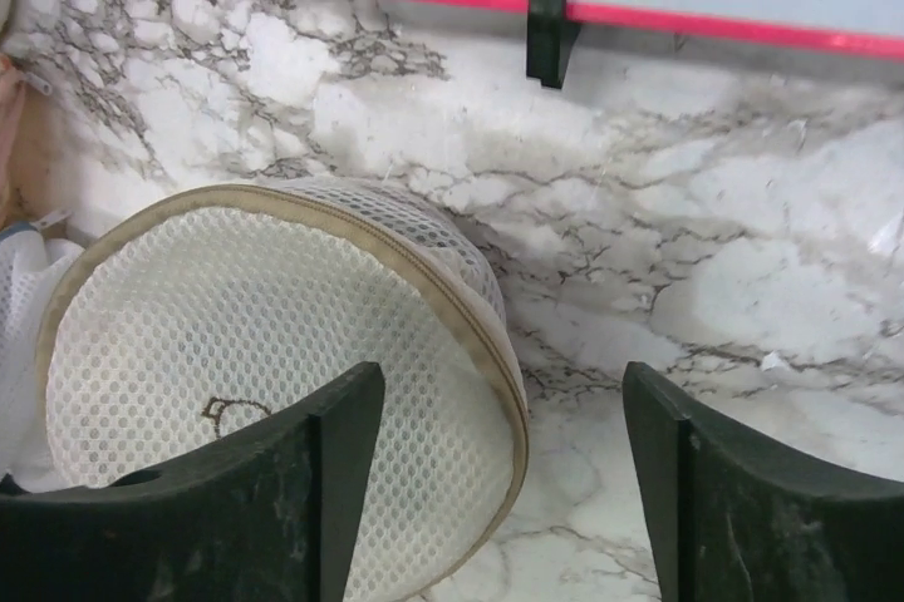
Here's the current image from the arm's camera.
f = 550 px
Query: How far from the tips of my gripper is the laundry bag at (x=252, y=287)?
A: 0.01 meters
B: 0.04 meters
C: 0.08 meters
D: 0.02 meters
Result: C
